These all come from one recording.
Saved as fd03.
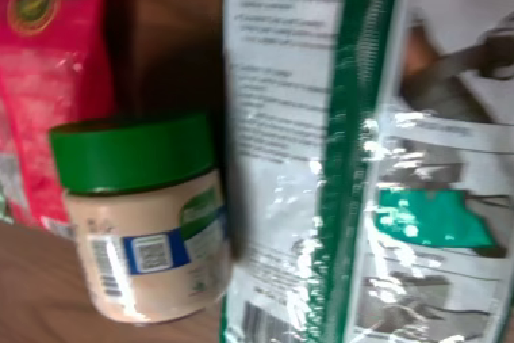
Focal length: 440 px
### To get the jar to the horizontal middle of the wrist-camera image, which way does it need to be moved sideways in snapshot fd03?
right

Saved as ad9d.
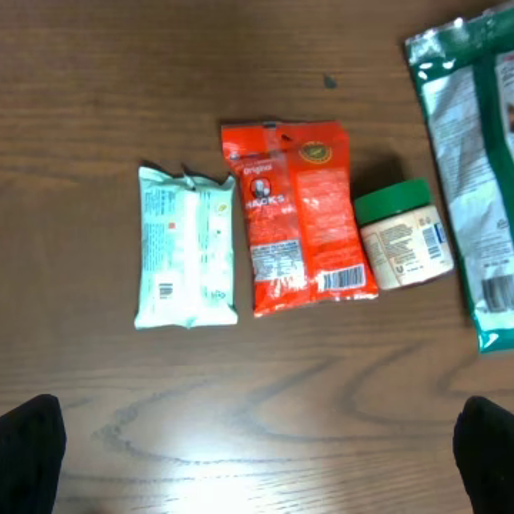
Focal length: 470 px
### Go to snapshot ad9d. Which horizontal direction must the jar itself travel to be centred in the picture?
left

